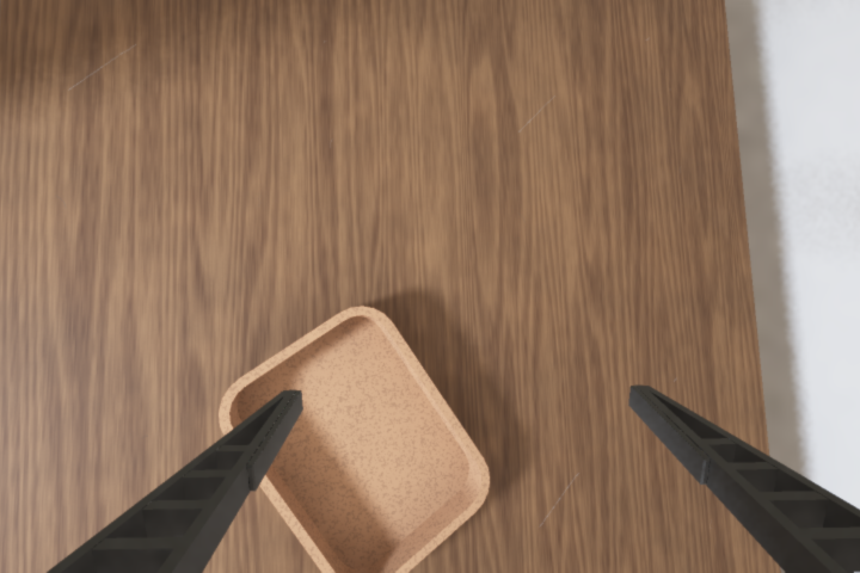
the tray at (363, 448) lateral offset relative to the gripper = 56 millimeters to the left
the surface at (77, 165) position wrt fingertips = 229 millimeters to the left, 73 millimeters up and 163 millimeters forward
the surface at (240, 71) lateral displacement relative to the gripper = 142 millimeters to the left
